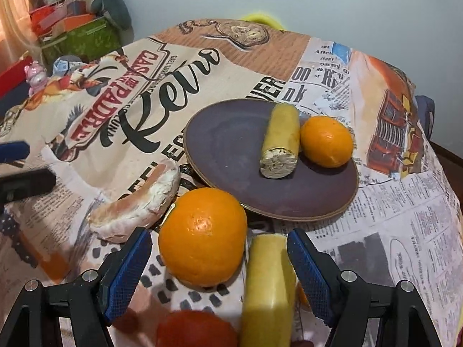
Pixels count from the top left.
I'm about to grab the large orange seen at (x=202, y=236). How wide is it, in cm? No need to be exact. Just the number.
5

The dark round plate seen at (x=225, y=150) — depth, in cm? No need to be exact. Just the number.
23

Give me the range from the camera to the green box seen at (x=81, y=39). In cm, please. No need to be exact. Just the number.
97

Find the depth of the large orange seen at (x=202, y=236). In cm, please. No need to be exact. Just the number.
12

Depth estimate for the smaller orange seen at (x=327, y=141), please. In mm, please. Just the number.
202

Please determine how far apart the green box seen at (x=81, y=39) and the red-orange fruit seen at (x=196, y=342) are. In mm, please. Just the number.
1527

